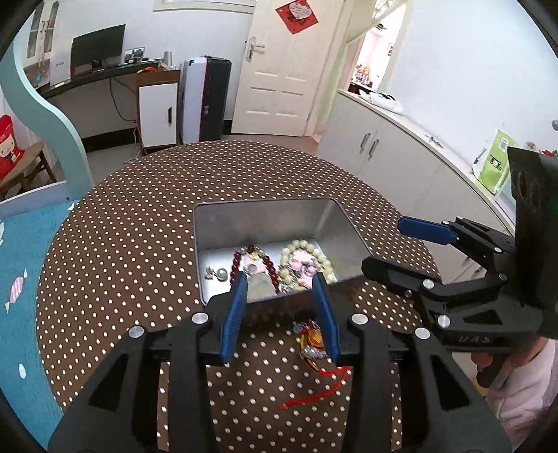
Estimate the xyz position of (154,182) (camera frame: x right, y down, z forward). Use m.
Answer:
(-0.186, -0.064, 0.281)

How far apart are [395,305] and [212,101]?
5.540 feet

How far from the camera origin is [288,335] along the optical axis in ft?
0.59

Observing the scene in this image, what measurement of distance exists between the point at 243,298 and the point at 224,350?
0.129 ft

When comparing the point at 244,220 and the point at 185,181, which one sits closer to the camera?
the point at 244,220

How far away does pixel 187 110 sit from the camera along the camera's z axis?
1361 millimetres

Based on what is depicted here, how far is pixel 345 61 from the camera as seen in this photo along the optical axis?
1779mm

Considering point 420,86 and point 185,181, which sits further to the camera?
point 420,86

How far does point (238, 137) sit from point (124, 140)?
3.828 ft

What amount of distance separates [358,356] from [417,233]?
0.15 m

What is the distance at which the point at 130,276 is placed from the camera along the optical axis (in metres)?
0.18

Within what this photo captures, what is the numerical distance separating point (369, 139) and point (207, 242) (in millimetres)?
1061

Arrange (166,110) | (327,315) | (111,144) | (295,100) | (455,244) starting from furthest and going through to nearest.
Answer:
(295,100) → (111,144) → (166,110) → (455,244) → (327,315)

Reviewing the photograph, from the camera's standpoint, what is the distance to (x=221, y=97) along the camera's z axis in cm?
139.6

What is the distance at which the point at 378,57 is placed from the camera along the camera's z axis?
3174 mm

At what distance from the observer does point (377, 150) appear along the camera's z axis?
968 millimetres

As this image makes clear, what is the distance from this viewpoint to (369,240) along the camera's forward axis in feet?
0.97

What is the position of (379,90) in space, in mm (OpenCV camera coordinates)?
(782, -1057, 1309)

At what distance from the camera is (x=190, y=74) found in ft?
3.78

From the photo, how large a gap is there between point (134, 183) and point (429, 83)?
1633mm

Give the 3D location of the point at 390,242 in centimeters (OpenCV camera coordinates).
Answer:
(17.3, 2.5, 30.4)

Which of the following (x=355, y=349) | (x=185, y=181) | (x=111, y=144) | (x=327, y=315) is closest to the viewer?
(x=355, y=349)

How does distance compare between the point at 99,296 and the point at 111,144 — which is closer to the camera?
the point at 99,296
